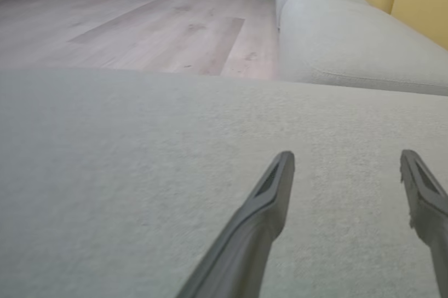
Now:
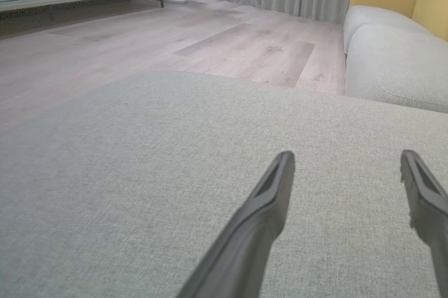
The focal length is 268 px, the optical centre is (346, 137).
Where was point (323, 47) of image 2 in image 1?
[254, 22]
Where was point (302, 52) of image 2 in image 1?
[230, 29]
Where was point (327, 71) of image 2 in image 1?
[260, 49]
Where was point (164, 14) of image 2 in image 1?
out of view
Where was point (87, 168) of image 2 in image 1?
out of view
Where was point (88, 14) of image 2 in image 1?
out of view
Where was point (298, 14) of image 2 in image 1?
out of view
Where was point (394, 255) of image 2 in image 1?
[302, 297]
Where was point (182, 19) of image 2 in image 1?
out of view
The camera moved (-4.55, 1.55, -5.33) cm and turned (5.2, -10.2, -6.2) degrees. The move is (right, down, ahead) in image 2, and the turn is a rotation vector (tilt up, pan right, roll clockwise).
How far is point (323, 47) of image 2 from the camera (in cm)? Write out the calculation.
Match in image 1: (254, 22)
Lens distortion: small
Corrected for the turn = (254, 22) rotated by (-5.2, 10.2, 6.2) degrees = (317, 48)
Disparity in x = 317 - 323 = -6 px, too small to triangulate
Estimated depth ~ 225.0 cm
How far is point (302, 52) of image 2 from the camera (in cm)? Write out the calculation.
Match in image 1: (230, 29)
Lens distortion: small
Corrected for the turn = (230, 29) rotated by (-5.2, 10.2, 6.2) degrees = (296, 53)
Disparity in x = 296 - 302 = -6 px, too small to triangulate
Estimated depth ~ 198.2 cm
